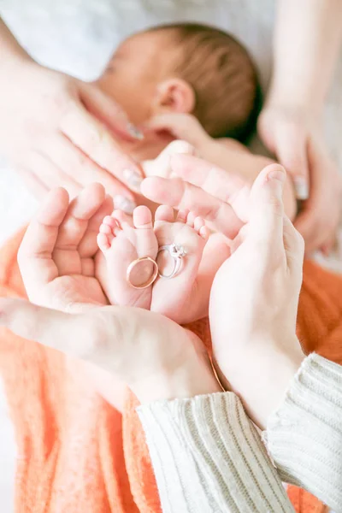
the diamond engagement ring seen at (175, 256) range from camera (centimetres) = 45
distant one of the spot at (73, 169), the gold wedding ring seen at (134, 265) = spot at (73, 169)
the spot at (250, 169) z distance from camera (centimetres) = 61
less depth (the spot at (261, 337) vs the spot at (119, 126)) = spot at (261, 337)
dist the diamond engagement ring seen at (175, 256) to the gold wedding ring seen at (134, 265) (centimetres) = 3
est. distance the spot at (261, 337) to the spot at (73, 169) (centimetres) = 21
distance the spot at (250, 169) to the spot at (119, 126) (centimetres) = 12
